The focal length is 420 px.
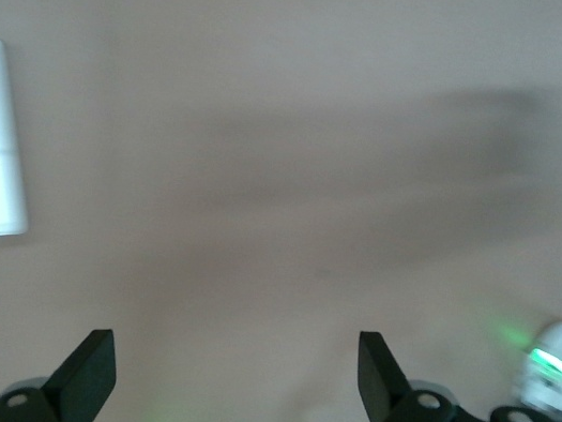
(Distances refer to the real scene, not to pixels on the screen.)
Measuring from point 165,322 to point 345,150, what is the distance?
39.1cm

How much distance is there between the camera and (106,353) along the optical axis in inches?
5.68

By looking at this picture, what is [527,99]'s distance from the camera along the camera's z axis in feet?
2.65

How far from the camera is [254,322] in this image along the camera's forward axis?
0.69 metres

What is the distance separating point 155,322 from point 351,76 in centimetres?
48.3

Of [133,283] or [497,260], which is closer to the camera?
[133,283]

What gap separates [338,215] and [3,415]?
630 mm

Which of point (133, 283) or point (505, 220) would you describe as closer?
point (133, 283)

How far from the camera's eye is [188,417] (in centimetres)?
69.2

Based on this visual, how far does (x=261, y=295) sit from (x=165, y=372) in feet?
0.63

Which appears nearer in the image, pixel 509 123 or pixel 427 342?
pixel 509 123

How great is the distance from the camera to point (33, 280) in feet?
1.75

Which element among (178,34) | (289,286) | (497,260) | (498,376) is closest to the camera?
(178,34)

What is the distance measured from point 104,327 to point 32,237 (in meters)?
0.17

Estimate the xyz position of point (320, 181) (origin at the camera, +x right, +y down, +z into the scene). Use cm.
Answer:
(6.3, -4.8, 67.2)

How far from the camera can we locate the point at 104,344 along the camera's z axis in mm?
141

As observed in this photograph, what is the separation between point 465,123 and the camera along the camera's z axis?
2.504 feet

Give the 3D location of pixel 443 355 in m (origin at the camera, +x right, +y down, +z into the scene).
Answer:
(0.349, 0.309, 0.912)

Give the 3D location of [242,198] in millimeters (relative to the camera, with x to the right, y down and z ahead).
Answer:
(-59, -19, 625)

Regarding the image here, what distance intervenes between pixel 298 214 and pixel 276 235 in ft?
0.16

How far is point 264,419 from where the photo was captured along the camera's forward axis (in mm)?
760

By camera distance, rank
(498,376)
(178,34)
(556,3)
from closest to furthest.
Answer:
(178,34) → (556,3) → (498,376)

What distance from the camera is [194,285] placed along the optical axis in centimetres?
63.1
